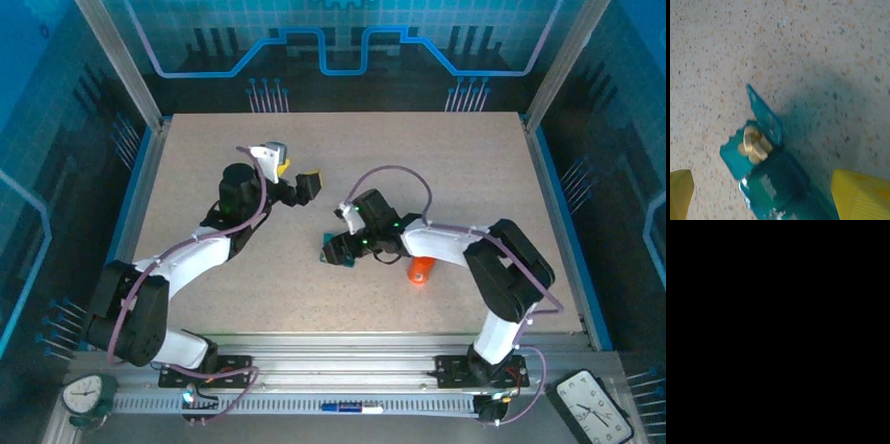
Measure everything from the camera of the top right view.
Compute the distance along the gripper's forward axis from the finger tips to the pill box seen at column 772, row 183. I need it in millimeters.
11
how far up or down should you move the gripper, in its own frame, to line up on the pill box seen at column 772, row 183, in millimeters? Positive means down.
+17
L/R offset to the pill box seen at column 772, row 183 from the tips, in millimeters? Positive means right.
+7
